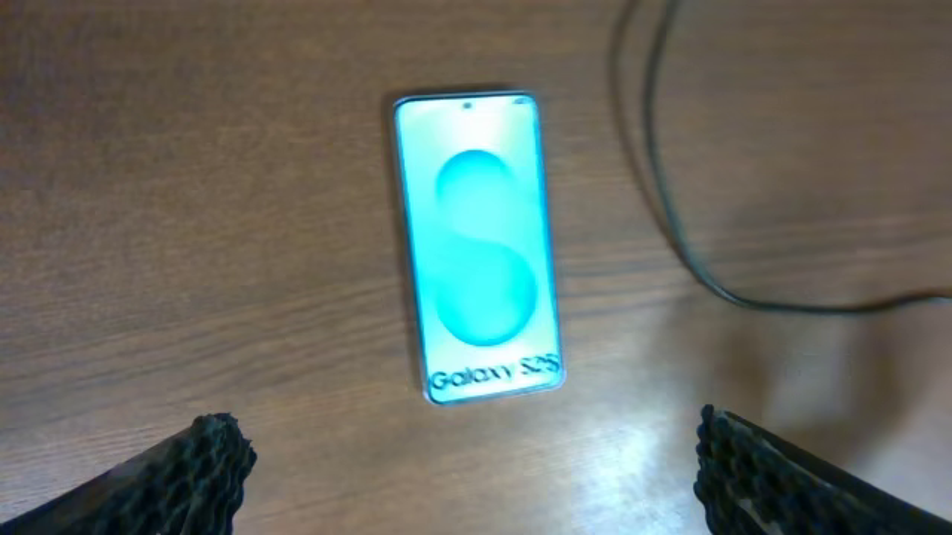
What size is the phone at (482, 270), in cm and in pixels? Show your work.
Physical span ≈ 14.6 cm
Edges: (463, 94), (496, 393)
Apparent span = √((496 - 463)² + (393 - 94)²) = 301 px
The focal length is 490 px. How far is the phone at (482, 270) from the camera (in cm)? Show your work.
Distance = focal length × physical span / apparent span = 490 × 14.6 / 301 = 23.8 cm
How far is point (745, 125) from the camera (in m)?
0.273
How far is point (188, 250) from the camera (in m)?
0.211
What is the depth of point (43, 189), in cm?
19.8
